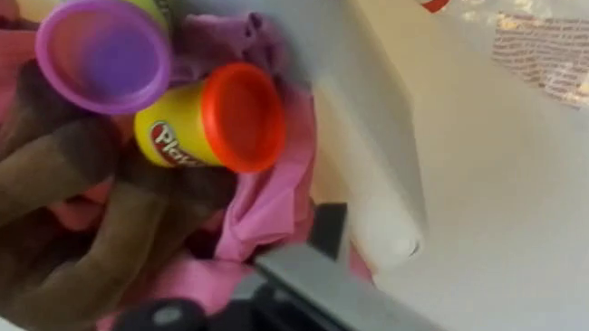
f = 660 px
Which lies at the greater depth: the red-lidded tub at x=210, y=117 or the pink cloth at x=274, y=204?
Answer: the pink cloth
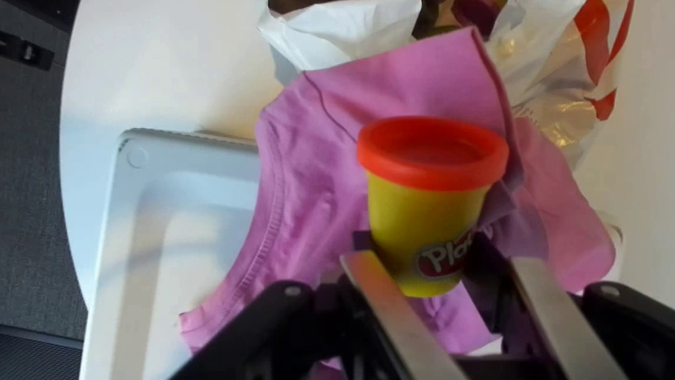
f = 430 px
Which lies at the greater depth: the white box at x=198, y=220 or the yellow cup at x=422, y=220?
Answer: the white box
